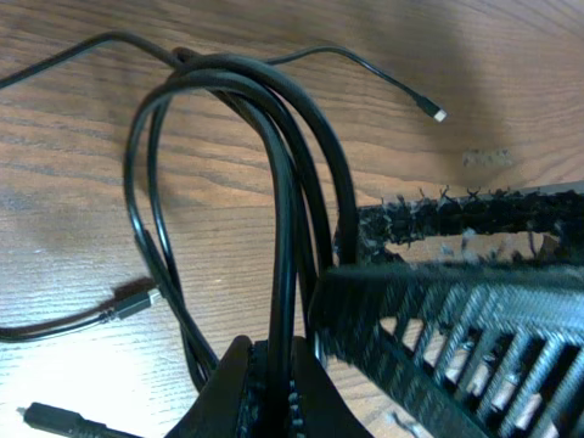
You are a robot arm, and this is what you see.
Q1. Is the camera closer to the spot at [499, 195] than to the spot at [26, 301]?
A1. yep

Q2. What's the camera depth reading for the spot at [492, 121]?
A2. ~42.7 cm

Q3. Distance of the spot at [352, 400] from camera < 50 cm?
A3. yep

Q4. Check whether the spot at [556, 77] lies at a greater depth than the spot at [76, 202].
A4. yep

Q5. From this vantage point, how far off is the spot at [287, 303]?
A5. ~8.3 cm

Q6. Distance from the spot at [499, 195] to the spot at [492, 121]?
A6. ~36.1 cm

